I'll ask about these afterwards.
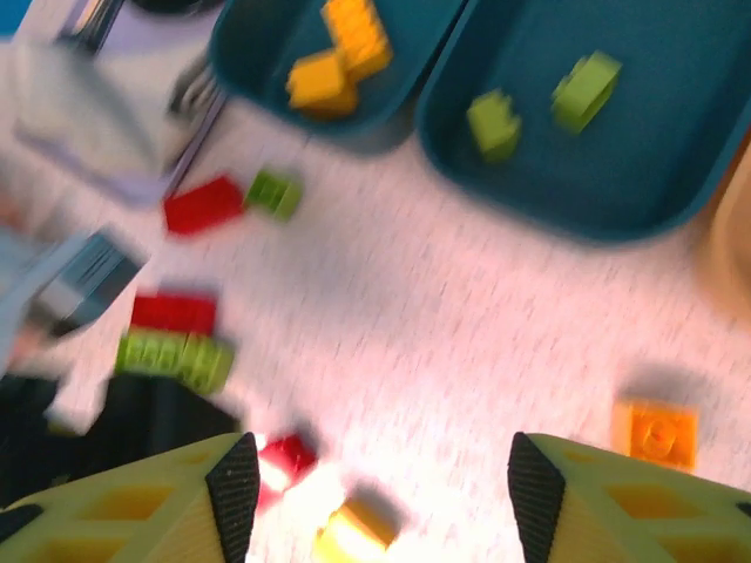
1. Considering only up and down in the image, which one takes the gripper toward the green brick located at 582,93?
up
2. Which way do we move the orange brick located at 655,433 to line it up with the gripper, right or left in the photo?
left
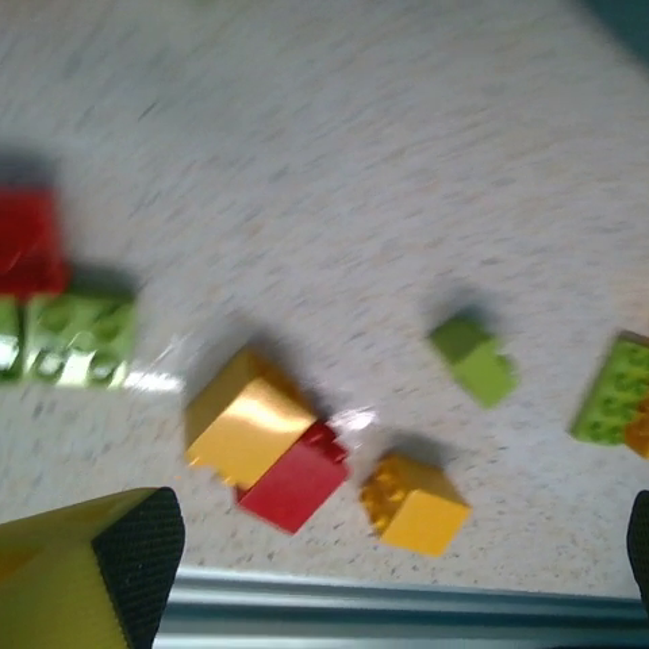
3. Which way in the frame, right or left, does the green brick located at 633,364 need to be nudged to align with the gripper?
left
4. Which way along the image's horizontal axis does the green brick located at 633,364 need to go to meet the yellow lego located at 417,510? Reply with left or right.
left
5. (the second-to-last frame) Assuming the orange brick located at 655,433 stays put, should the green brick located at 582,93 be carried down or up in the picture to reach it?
down
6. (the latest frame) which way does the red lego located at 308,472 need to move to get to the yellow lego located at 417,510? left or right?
right
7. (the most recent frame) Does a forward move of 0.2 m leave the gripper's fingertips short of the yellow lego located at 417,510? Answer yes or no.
no
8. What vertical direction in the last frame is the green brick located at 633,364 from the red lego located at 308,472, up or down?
up
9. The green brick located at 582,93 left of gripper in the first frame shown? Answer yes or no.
no
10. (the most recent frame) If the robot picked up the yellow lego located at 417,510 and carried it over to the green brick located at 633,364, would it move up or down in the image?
up
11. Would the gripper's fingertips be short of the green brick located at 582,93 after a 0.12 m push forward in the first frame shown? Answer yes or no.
yes
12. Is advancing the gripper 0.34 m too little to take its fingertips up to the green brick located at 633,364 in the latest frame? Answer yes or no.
no
